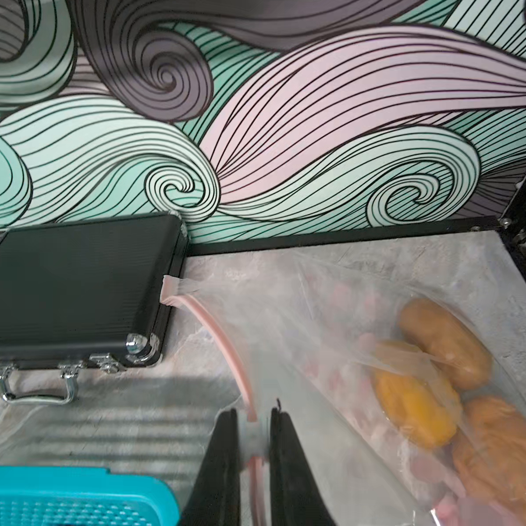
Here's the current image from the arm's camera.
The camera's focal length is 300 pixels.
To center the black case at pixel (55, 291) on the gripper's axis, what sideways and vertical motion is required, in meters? 0.264 meters to the left / 0.116 meters down
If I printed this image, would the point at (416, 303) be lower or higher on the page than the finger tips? Higher
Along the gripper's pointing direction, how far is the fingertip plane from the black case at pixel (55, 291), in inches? About 10.3 inches
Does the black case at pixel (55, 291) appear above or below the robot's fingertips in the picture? Above
